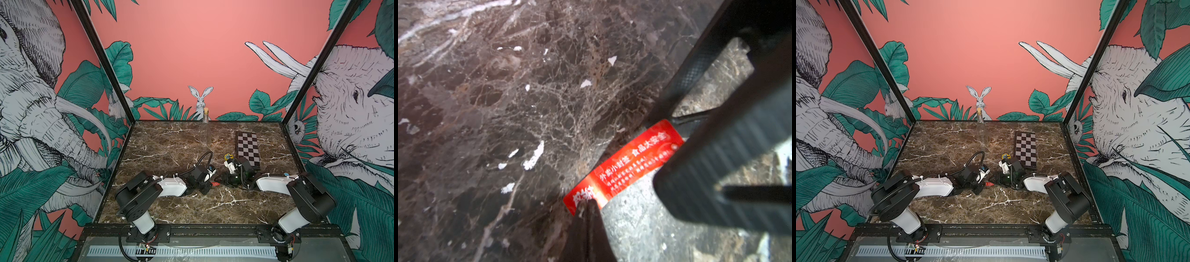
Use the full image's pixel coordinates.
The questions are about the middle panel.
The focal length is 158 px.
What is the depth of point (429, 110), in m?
0.098
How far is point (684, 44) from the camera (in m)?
0.132
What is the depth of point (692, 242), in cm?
10.1
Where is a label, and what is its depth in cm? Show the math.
Pixel: (631, 161)
Opposite edges: (612, 155), (632, 183)
Size in pixels = √((632 − 612)² + (183 − 155)²) = 34 px
Actual size ≈ 2.0 cm
Depth = focal length × actual size / size in pixels = 158 × 2.0 / 34 = 9.3 cm
